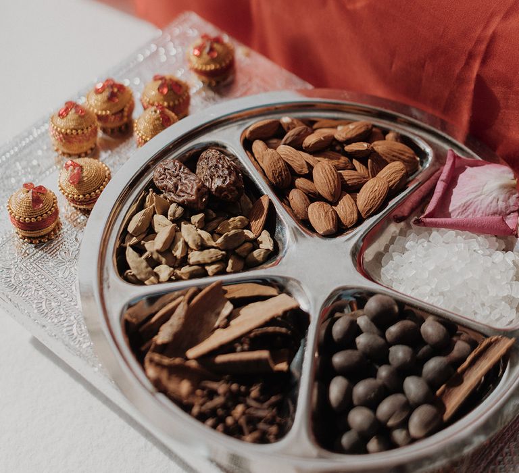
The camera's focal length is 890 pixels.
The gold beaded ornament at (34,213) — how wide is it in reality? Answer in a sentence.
The real width of the gold beaded ornament at (34,213) is roughly 3.3 centimetres.
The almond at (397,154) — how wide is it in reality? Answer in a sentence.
The real width of the almond at (397,154) is roughly 1.2 centimetres.
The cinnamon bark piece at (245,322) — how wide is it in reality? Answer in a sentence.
The real width of the cinnamon bark piece at (245,322) is roughly 1.1 centimetres.
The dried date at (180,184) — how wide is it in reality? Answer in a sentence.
The real width of the dried date at (180,184) is roughly 1.9 centimetres.
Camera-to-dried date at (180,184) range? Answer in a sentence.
The distance between the lens and the dried date at (180,184) is 44.8 centimetres.
